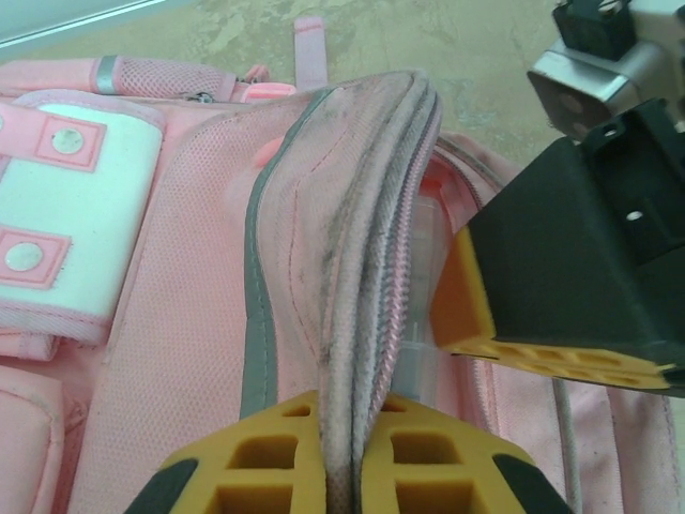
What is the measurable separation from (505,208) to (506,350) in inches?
1.53

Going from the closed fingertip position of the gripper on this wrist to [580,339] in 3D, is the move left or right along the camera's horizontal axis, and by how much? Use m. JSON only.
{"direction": "right", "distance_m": 0.051}

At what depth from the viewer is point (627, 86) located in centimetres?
12.8

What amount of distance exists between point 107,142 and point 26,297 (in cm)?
8.3

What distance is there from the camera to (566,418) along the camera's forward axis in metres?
0.16

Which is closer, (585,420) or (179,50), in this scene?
(585,420)

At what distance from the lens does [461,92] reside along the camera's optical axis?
0.34 m

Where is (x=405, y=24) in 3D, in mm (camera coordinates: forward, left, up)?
(370, -60, 205)

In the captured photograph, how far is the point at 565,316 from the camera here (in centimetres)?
9.2

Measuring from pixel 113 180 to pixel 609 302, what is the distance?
0.684 feet

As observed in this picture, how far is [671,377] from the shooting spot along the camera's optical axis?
0.10 meters

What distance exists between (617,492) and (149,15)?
0.46 meters

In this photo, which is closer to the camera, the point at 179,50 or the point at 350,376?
the point at 350,376

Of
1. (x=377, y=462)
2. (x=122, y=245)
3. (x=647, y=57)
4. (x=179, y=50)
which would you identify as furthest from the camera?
(x=179, y=50)

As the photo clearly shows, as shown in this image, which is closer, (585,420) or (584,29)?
(584,29)

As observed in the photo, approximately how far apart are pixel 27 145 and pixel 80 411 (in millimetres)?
129

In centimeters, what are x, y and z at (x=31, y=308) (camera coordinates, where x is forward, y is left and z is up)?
(17.2, 12.8, -2.3)

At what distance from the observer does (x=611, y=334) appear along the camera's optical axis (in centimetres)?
8.4

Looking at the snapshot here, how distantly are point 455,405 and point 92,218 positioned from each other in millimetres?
180

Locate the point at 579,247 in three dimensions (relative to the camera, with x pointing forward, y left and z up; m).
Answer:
(0.094, -0.055, 0.001)

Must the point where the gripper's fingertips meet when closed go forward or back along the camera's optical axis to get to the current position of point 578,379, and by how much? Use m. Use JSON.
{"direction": "forward", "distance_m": 0.036}

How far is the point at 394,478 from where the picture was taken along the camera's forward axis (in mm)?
59

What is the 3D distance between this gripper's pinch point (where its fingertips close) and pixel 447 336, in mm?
50

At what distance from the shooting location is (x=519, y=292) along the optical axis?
0.338 ft

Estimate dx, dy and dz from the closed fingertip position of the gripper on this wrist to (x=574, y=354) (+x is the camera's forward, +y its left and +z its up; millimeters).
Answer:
(4, -55, 11)

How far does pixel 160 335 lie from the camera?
16.5 cm

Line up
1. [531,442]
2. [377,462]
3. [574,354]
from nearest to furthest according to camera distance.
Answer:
[377,462], [574,354], [531,442]
